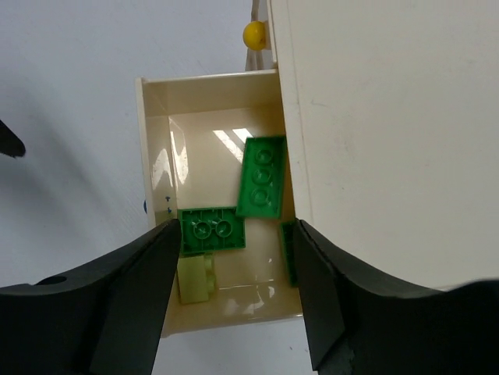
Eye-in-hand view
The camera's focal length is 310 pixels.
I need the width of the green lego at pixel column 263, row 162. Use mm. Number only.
32
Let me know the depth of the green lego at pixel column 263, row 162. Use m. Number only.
0.232
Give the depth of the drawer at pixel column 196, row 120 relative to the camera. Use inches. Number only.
9.6
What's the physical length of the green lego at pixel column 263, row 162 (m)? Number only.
0.061
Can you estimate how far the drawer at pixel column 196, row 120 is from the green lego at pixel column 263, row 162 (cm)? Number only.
6.5
